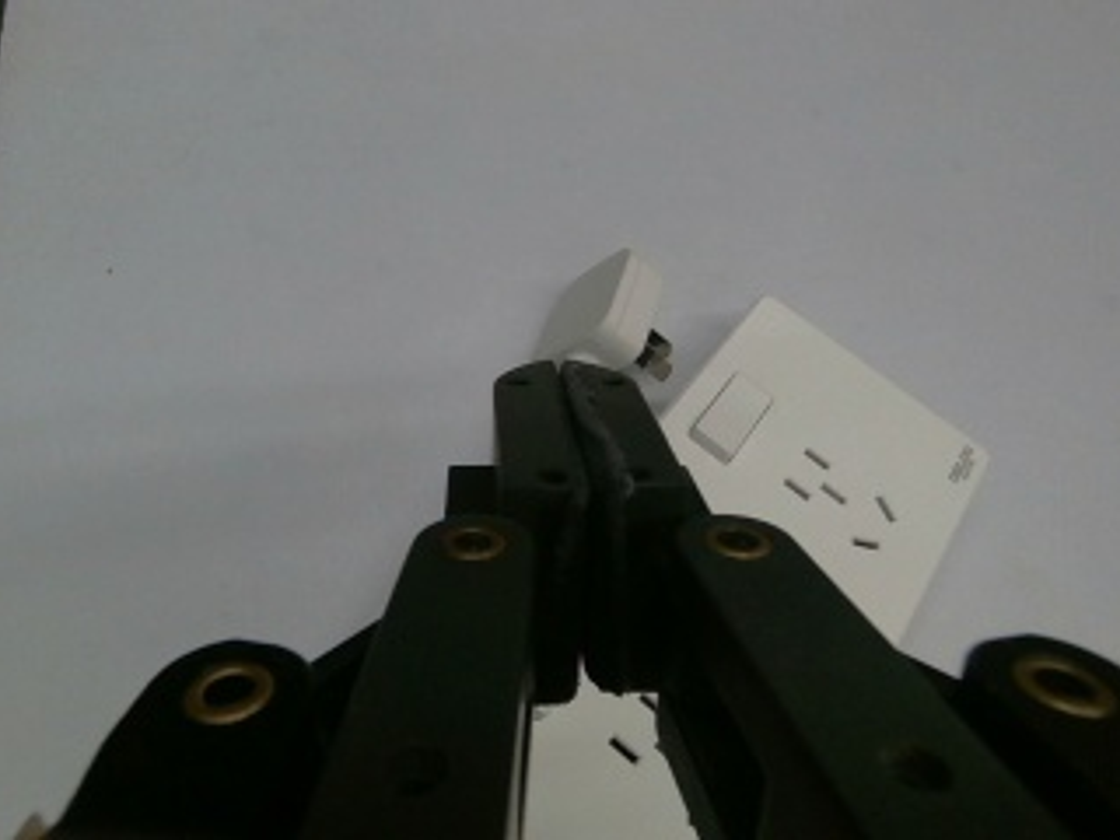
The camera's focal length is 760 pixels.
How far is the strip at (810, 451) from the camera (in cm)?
20.9
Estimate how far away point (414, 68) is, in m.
0.29
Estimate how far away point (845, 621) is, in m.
0.06
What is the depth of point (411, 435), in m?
0.23
